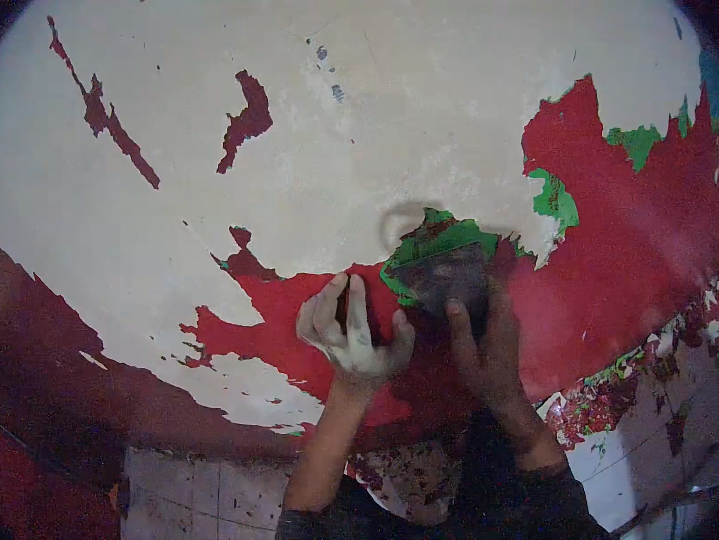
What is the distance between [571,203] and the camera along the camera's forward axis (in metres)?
0.191

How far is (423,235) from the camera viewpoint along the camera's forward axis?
0.210m

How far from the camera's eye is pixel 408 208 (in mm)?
193

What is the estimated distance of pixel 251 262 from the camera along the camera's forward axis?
0.694ft

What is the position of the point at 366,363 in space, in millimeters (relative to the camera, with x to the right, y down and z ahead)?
(6, 83, 236)

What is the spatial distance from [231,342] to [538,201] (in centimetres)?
34.0

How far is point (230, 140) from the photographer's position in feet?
0.471

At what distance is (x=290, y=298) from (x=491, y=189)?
192 mm

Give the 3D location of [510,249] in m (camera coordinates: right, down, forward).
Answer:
(0.137, -0.020, 0.224)

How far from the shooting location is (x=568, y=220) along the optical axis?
20.4 cm

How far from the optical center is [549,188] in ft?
0.595

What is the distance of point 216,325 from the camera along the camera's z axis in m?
0.262

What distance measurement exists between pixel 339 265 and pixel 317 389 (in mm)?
236

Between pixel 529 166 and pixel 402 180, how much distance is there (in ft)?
0.332

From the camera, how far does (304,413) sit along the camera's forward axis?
45.7 cm

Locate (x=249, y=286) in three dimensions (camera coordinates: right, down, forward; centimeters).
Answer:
(-9.6, 1.4, 22.9)
